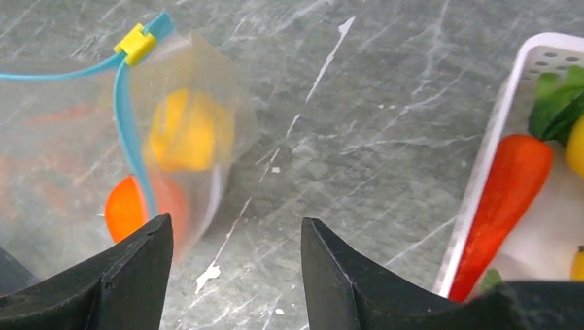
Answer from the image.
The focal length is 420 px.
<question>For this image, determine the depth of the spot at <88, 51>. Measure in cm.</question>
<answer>Approximately 49.7 cm</answer>
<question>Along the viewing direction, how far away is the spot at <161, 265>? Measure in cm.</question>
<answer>Approximately 13.1 cm</answer>
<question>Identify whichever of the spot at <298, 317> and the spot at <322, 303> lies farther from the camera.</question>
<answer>The spot at <298, 317></answer>
